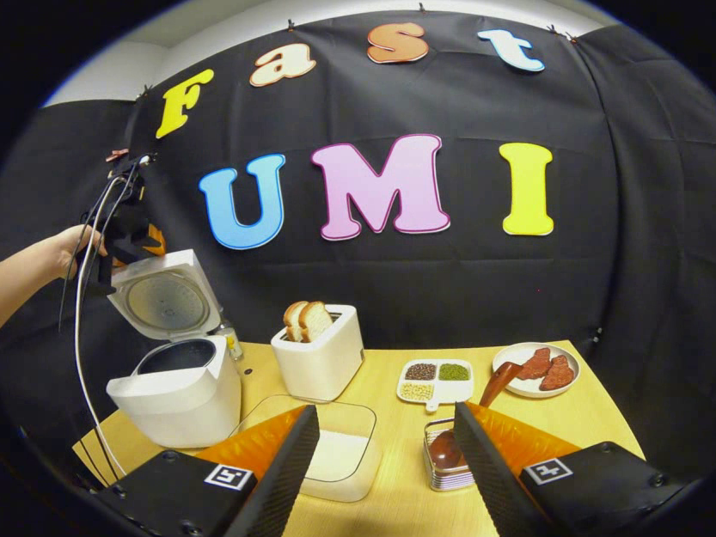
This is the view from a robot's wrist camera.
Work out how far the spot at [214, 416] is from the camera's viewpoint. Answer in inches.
14 in.
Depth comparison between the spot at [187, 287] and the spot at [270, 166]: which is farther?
The spot at [270, 166].
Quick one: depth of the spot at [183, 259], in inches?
20 in.
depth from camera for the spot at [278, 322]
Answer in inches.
34 in.
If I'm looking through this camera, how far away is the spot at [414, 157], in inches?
27 in.
